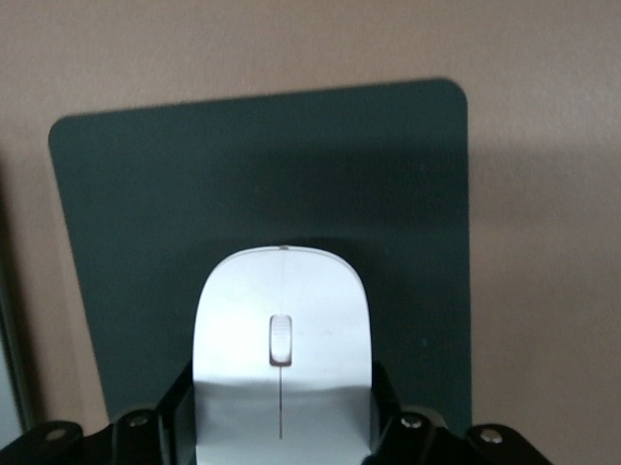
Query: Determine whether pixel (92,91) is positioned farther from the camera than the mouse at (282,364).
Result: Yes.
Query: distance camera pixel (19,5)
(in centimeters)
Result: The camera is 15.5 cm from pixel (19,5).
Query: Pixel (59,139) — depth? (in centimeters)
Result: That's 16.4 cm.
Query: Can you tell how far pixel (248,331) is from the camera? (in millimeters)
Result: 130 mm.
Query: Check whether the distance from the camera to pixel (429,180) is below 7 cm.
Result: No.
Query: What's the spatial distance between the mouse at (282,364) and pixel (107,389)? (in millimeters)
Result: Around 102 mm.
